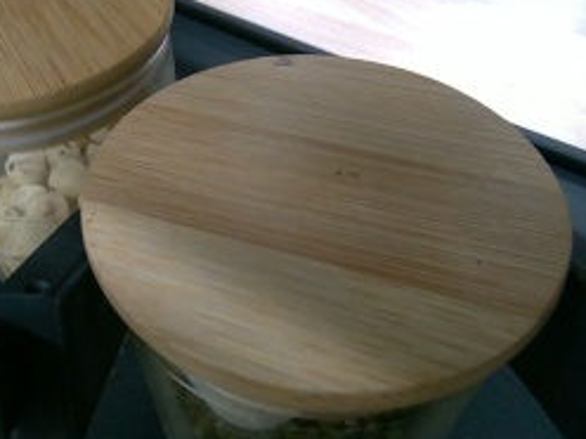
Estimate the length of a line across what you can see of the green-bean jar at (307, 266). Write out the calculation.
True size ≈ 6.3 cm
Edge pixels: (93, 266), (568, 266)
Apparent size = 568 − 93 = 475 px
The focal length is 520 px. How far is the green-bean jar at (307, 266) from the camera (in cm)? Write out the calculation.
Depth = focal length × true size / apparent size = 520 × 6.3 / 475 = 6.9 cm
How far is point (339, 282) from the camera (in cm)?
6.6
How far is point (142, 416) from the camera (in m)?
0.19
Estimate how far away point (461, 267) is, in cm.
6.8
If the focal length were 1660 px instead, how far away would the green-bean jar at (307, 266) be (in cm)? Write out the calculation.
Depth = focal length × true size / apparent size = 1660 × 6.3 / 475 = 22.0 cm
